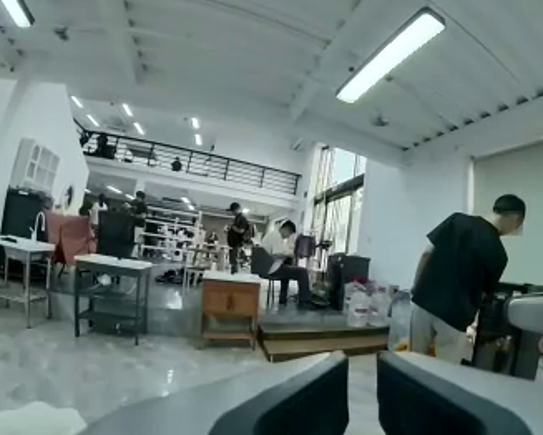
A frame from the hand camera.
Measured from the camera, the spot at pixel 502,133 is 194.0 cm away.
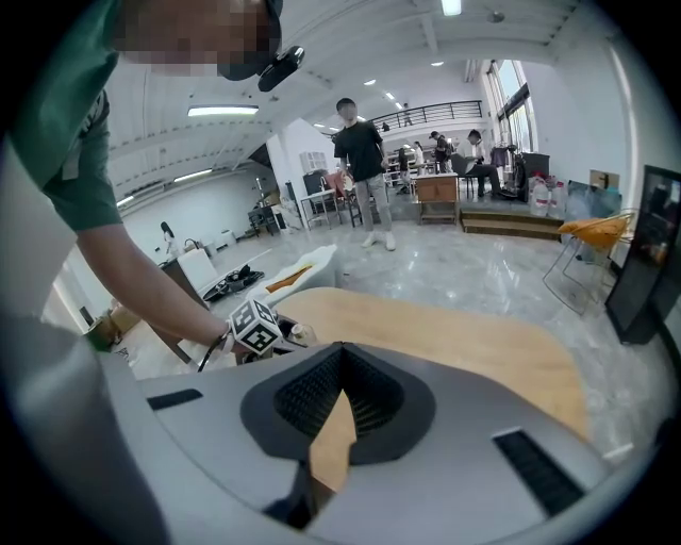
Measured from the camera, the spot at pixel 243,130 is 292.7 cm away.
